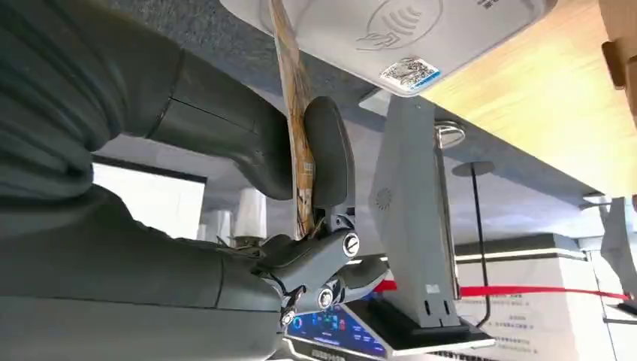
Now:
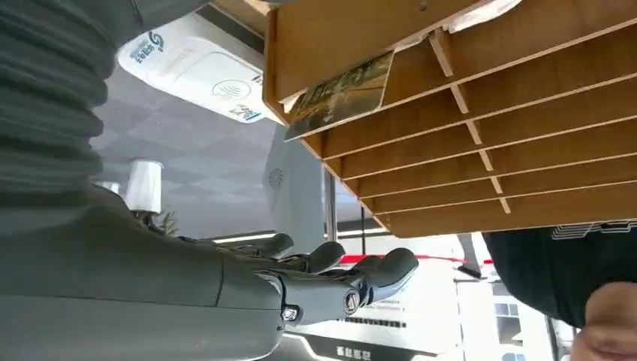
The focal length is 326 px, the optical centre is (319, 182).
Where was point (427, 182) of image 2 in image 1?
out of view
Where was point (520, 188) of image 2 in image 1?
out of view
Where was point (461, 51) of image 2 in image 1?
out of view
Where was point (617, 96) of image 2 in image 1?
out of view
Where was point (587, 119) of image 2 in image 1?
out of view
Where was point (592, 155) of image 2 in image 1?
out of view
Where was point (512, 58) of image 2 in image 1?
out of view
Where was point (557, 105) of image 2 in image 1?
out of view
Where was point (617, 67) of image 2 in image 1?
out of view
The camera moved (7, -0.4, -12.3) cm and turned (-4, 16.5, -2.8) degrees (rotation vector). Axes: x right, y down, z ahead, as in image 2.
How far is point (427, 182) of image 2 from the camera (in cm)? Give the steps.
Same point in image 1: out of view, so can't triangulate
Depth by eye: about 23.3 cm
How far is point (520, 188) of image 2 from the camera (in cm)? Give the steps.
Same point in image 1: out of view, so can't triangulate
Depth by eye: about 21.5 cm
